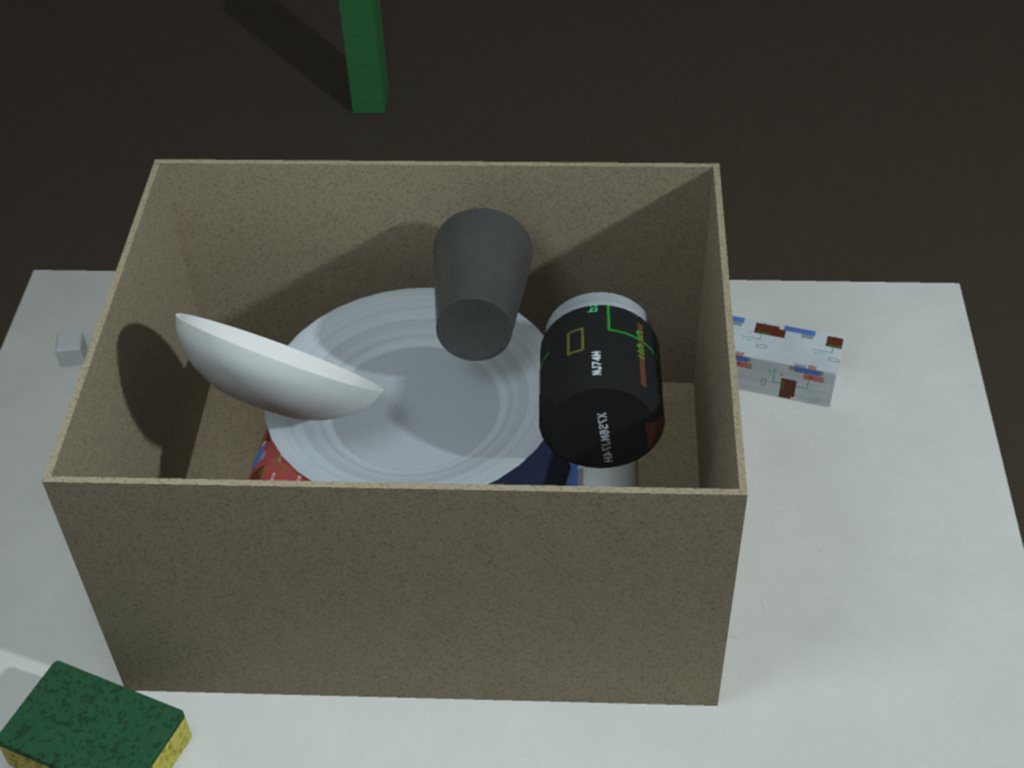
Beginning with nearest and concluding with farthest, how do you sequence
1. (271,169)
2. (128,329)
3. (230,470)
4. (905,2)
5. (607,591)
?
(607,591) → (128,329) → (271,169) → (230,470) → (905,2)

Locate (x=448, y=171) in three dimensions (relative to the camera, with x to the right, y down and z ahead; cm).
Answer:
(-4.5, -15.0, 102.8)

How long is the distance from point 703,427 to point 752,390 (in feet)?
0.38

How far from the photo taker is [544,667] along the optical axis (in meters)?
0.94

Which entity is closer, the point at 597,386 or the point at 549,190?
the point at 597,386

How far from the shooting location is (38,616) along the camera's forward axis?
3.388ft

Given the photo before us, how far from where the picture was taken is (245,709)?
97.6cm

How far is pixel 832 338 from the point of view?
1151 mm

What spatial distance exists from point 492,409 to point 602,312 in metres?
0.12

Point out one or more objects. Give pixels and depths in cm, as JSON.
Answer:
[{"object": "bowl", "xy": [272, 375], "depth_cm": 88.5}, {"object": "cube", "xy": [71, 349], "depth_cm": 119.2}]

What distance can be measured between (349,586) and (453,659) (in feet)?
0.32

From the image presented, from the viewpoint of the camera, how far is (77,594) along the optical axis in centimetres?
104.5

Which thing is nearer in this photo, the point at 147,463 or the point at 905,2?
the point at 147,463

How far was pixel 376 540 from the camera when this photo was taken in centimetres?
85.5

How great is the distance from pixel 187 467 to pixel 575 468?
306 millimetres

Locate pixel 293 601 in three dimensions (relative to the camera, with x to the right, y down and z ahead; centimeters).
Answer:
(-13.6, 13.5, 90.4)

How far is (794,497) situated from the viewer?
3.577 feet

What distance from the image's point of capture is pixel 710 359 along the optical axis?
1.01m
